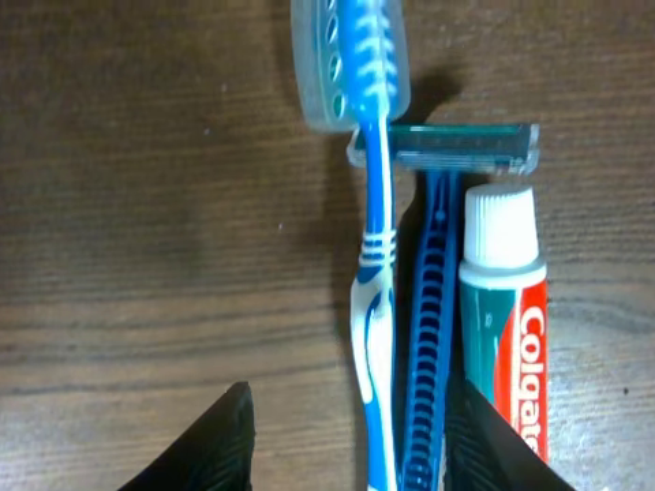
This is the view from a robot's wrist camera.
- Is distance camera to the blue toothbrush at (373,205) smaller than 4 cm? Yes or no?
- no
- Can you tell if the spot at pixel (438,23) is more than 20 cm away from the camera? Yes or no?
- no
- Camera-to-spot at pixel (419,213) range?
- 12.4 cm
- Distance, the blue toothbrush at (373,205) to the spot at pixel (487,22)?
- 5.8 cm
